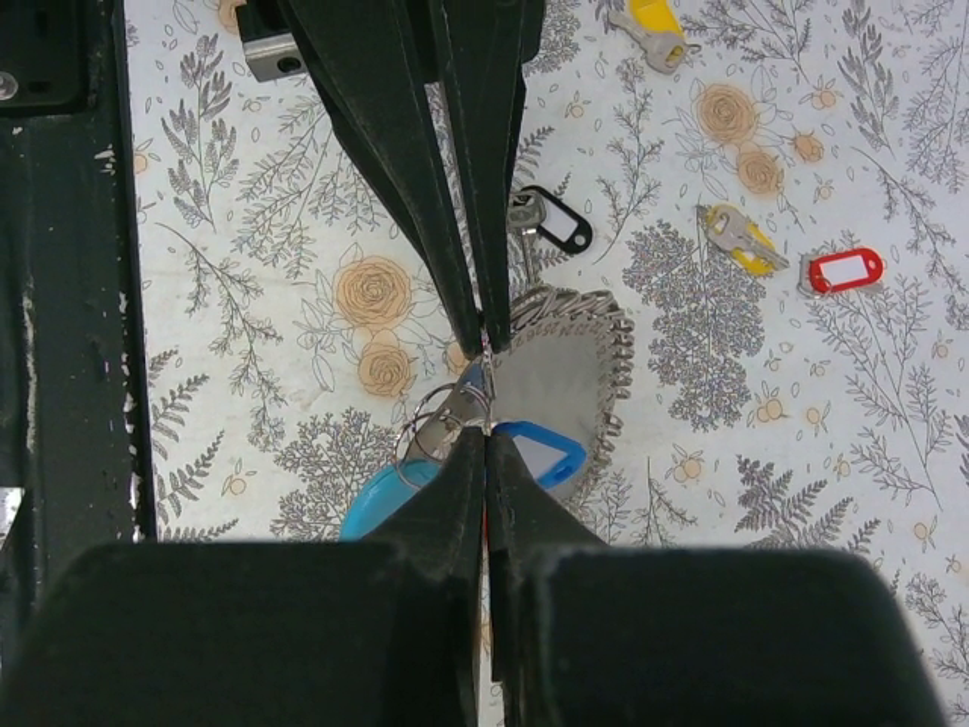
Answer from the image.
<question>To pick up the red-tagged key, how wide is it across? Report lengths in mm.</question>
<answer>22mm</answer>
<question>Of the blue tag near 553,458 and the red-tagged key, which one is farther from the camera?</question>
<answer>the red-tagged key</answer>
